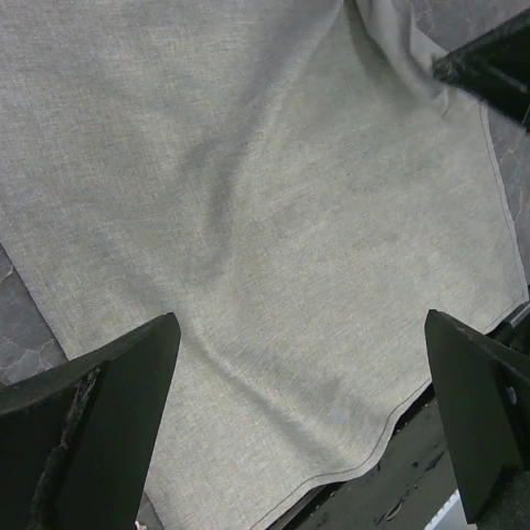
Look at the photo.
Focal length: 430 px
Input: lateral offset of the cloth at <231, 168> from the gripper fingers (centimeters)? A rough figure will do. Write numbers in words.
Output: five centimetres to the left
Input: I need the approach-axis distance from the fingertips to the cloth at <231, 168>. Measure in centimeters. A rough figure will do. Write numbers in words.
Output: eighteen centimetres
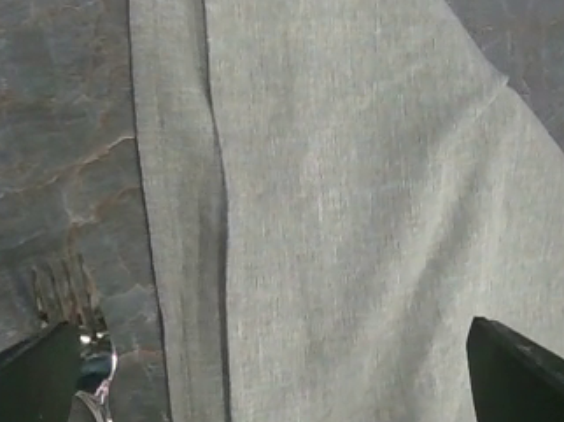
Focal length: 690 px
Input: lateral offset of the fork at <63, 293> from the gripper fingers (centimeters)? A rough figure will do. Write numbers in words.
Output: nine centimetres to the left
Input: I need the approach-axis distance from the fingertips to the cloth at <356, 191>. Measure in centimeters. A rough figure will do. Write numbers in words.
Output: sixteen centimetres
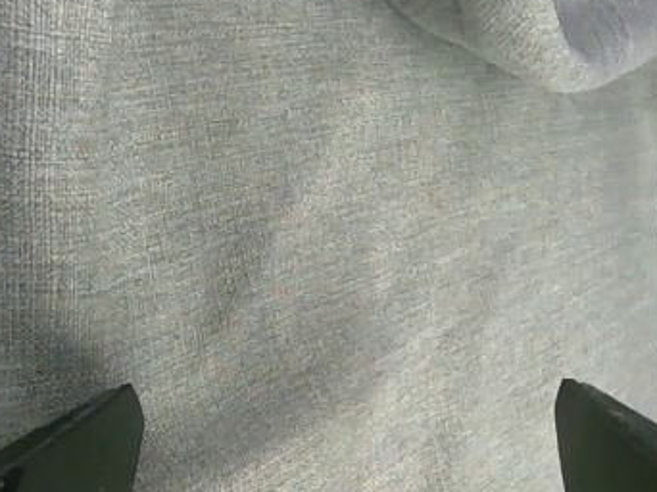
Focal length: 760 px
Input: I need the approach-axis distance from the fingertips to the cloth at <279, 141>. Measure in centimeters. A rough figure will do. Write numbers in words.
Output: seven centimetres
